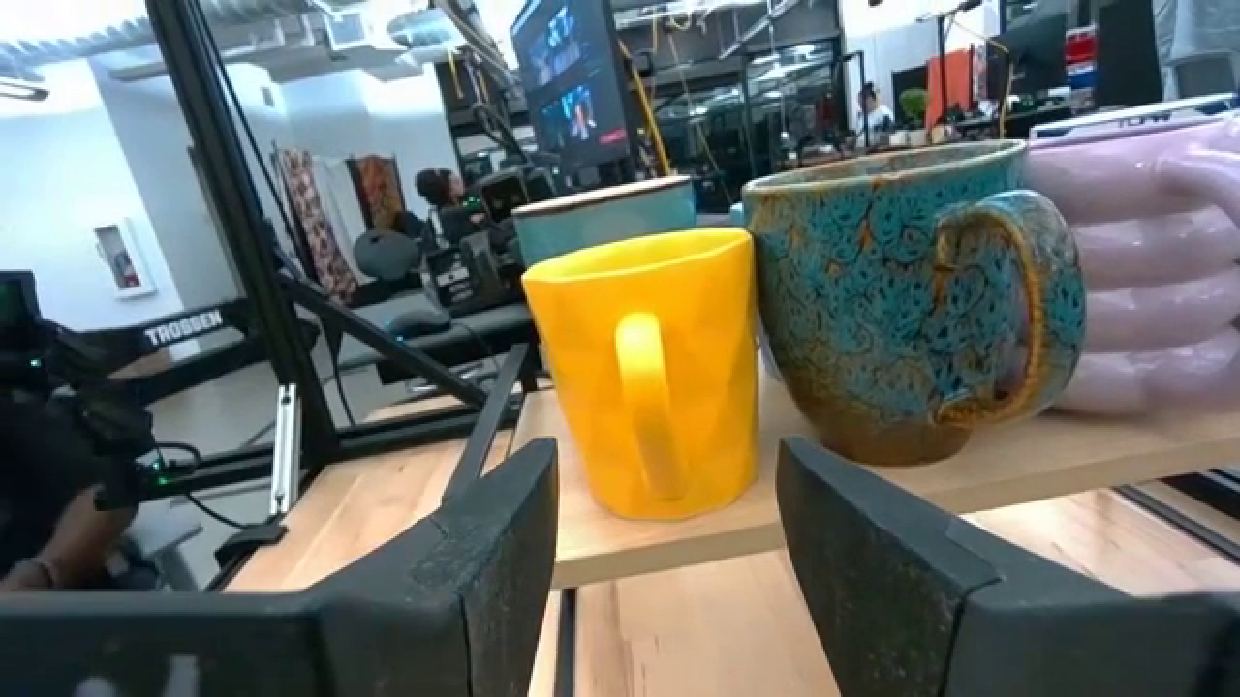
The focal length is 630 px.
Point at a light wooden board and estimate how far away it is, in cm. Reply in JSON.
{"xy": [1049, 455], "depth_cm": 22.8}
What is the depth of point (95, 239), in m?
4.216
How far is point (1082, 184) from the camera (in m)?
0.218
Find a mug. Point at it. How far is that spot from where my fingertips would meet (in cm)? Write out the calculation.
Where the fingertips would meet: pixel (675, 458), depth ≈ 10.9 cm
Mug: pixel (644, 306), depth ≈ 20.3 cm
Ahead = object depth - fingertip depth = 20.3 - 10.9 = 9.4 cm
Right of the fingertips ≈ -0.1 cm
Down from the fingertips ≈ -3.3 cm
Total distance = sqrt(ahead^2 + right^2 + down^2) = sqrt(9.4^2 + (-0.1)^2 + (-3.3)^2) = 10.0 cm
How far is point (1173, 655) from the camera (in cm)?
3.9
